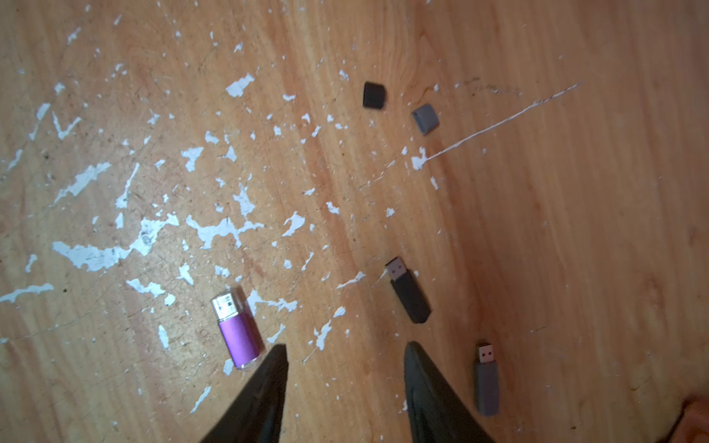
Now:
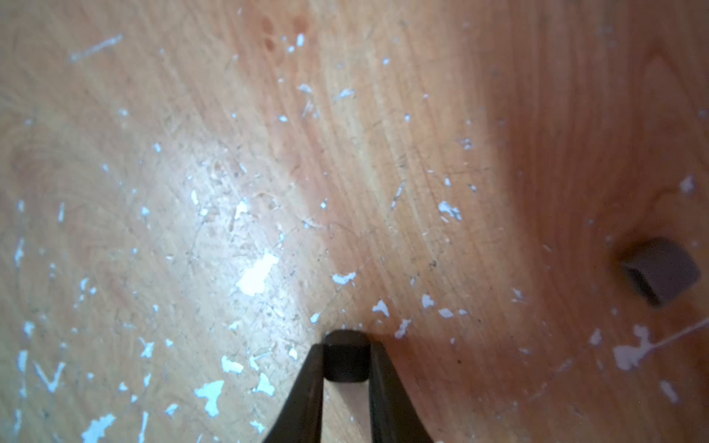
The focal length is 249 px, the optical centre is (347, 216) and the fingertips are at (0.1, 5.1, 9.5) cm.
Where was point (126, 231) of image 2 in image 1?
[161, 42]
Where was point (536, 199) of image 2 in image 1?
[381, 80]
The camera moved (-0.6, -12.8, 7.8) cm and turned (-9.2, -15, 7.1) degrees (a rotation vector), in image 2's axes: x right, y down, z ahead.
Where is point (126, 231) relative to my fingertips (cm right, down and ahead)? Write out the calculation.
Match in image 1: (161, 42)
Lens distortion: small, but non-square pixels can throw off triangulation
Depth ~ 9.8 cm
Right of the camera = (x - centre x) * depth / focal length = (126 - 347) * 9.8 / 249 = -8.7 cm
Down from the camera = (y - centre y) * depth / focal length = (231 - 216) * 9.8 / 249 = 0.6 cm
Offset = (right, down, depth) - fingertips = (-8.7, 0.6, 9.8) - (0.1, 5.1, 9.5) = (-8.8, -4.5, 0.3) cm
If I closed now, would that point be between the fingertips? no
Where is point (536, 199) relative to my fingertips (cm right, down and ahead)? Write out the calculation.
Match in image 1: (381, 80)
Lens distortion: small, but non-square pixels can throw off triangulation
Depth ~ 8.6 cm
Right of the camera = (x - centre x) * depth / focal length = (536 - 347) * 8.6 / 249 = 6.5 cm
Down from the camera = (y - centre y) * depth / focal length = (199 - 216) * 8.6 / 249 = -0.6 cm
Offset = (right, down, depth) - fingertips = (6.5, -0.6, 8.6) - (0.1, 5.1, 9.5) = (6.4, -5.7, -0.9) cm
If I closed now, would that point be between the fingertips? no
